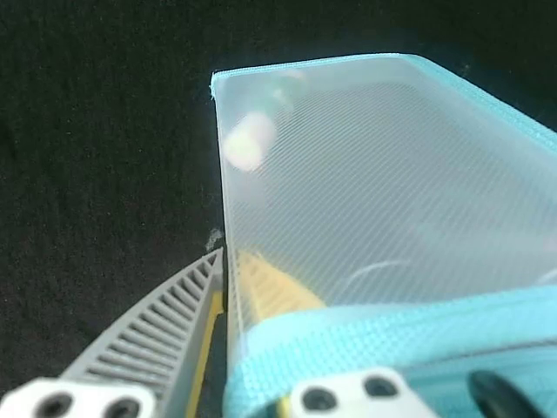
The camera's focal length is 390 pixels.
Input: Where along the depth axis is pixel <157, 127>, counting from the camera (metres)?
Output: Roughly 0.252 m.
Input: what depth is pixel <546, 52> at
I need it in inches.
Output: Maybe 9.9 in.
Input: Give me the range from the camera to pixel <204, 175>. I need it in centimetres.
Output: Roughly 25.6 cm from the viewpoint.
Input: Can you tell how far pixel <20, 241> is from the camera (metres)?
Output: Estimated at 0.260 m.
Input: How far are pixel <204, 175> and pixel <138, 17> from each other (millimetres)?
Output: Estimated: 103 mm.
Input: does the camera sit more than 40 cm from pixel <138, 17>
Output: Nope.
